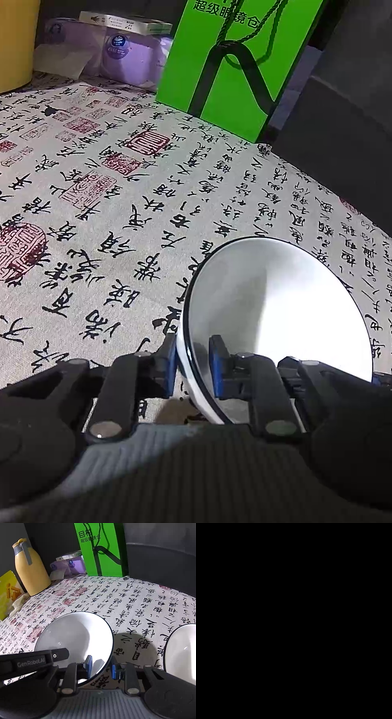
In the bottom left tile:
Along the camera's viewing axis, the point at (x=48, y=606) is 36 centimeters out.
When the dark grey box at (x=165, y=566) and the green paper bag at (x=103, y=553) are compared by distance to the camera, the closer is the dark grey box.
The range from the camera to the yellow flask at (x=29, y=573) is 43 centimeters.
When the point at (x=21, y=682) and the point at (x=61, y=649) are compared by camera distance, the farther is the point at (x=61, y=649).
In camera coordinates, the point at (x=135, y=547) has a depth of 29 centimeters.
